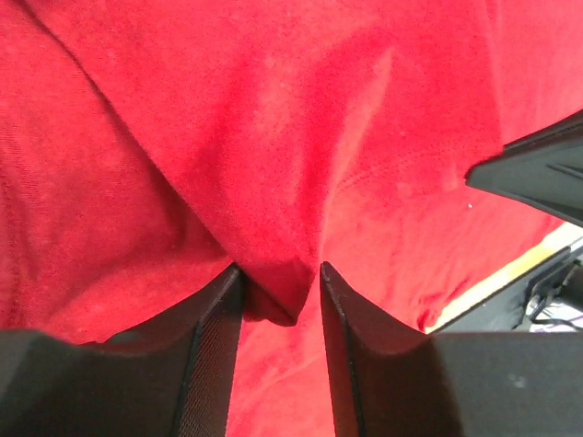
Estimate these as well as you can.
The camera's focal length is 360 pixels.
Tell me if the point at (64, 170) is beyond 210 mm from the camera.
No.

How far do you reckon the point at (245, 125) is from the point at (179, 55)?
3.6 cm.

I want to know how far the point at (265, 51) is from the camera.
15.2 cm.

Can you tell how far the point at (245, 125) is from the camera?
15.4 cm.

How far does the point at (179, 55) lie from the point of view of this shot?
13.6 cm.

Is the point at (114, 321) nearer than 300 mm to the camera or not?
Yes.

